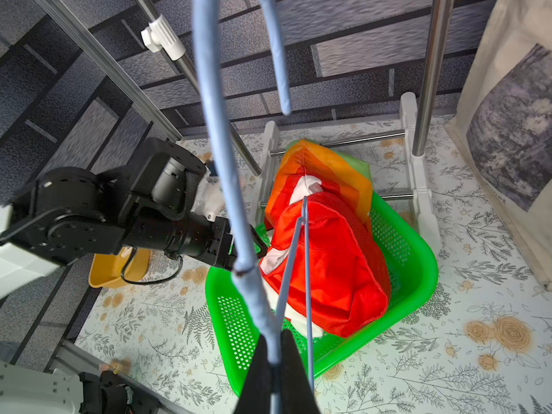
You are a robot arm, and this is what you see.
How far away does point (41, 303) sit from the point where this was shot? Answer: 62.9 cm
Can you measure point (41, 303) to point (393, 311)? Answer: 86.4 cm
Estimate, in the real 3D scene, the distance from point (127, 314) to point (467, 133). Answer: 88.2 cm
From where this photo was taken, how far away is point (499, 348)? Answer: 35.8 cm
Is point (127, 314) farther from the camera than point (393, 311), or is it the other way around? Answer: point (127, 314)
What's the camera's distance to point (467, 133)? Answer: 44.1 cm
